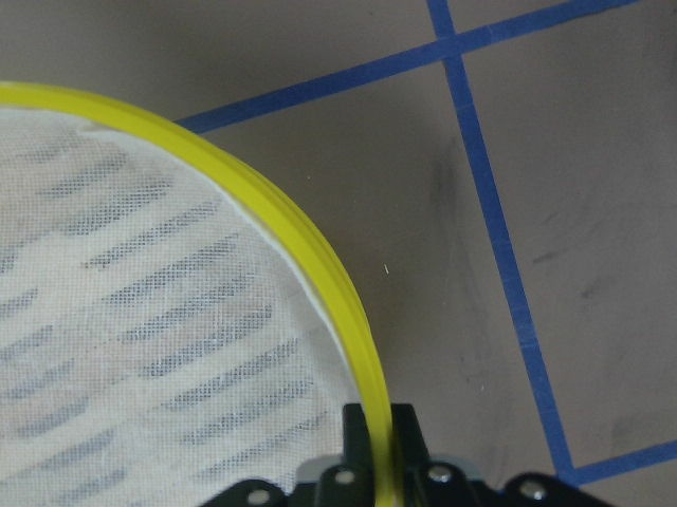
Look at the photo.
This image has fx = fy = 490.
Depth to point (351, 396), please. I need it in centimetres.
Close to 16 centimetres.

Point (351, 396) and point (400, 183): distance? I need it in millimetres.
I get 129 millimetres.

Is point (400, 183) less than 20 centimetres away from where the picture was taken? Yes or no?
no

